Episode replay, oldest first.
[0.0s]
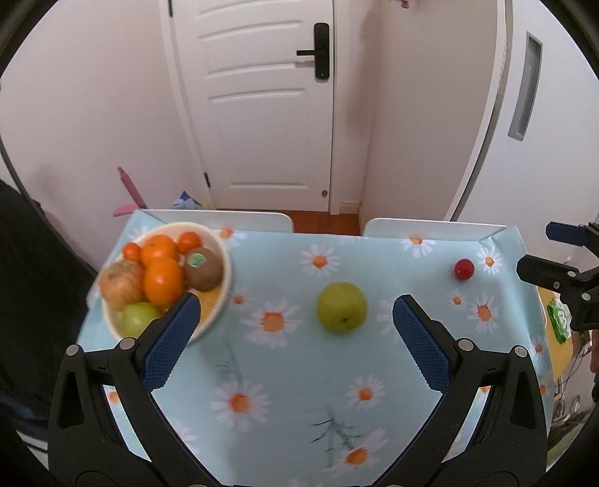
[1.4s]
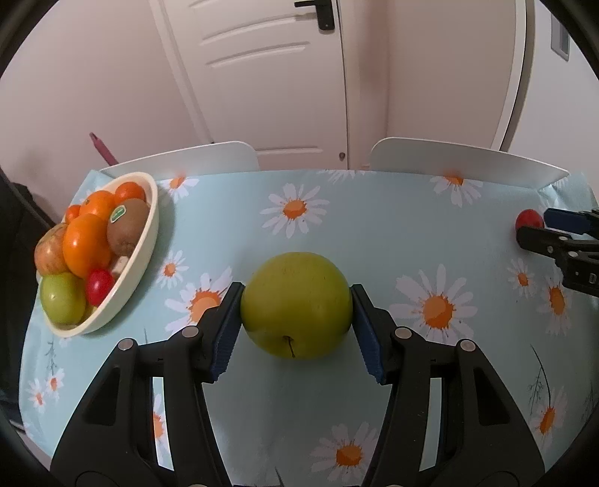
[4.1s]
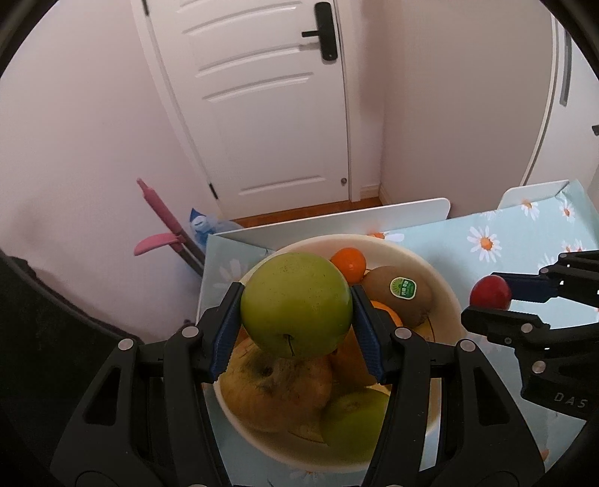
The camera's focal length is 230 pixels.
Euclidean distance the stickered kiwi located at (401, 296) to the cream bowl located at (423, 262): 0.046 m
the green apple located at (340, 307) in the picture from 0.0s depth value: 0.211 m
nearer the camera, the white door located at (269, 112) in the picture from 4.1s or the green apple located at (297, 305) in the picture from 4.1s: the green apple
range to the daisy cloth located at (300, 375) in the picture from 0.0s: 0.204 m
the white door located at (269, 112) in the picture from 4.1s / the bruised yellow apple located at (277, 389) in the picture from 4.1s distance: 1.036 m
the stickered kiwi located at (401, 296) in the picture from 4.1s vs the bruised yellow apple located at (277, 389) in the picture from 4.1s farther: the stickered kiwi
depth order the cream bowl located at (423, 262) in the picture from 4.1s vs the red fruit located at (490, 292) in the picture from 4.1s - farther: the cream bowl
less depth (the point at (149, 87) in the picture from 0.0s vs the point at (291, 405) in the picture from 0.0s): the point at (291, 405) in the picture from 0.0s
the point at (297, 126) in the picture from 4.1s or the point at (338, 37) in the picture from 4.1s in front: the point at (338, 37) in the picture from 4.1s
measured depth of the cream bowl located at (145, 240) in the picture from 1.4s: 0.146 m
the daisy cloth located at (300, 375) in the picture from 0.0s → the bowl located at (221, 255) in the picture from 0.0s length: 0.171 m
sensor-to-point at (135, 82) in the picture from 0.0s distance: 0.638 m
